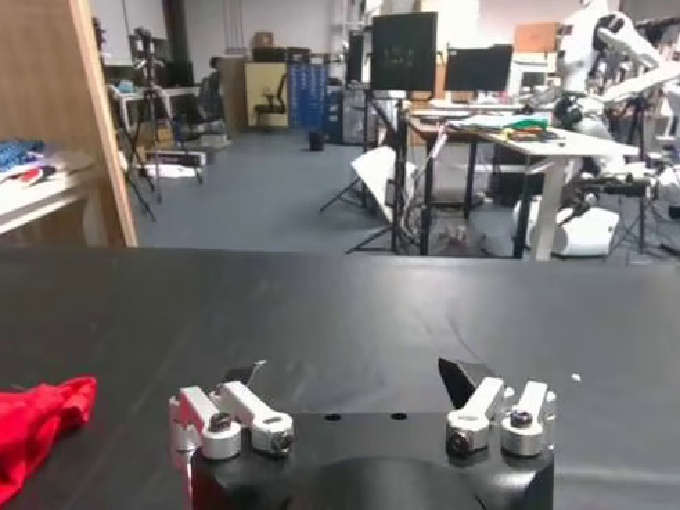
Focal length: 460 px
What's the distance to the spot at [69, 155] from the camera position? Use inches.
45.7 inches
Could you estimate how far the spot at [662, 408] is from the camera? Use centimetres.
34.9 centimetres
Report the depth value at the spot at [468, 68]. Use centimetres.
361.9 centimetres
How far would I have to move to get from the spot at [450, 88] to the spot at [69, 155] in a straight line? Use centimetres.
317.4 centimetres
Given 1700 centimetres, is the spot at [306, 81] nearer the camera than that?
yep
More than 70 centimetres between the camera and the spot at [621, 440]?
nope
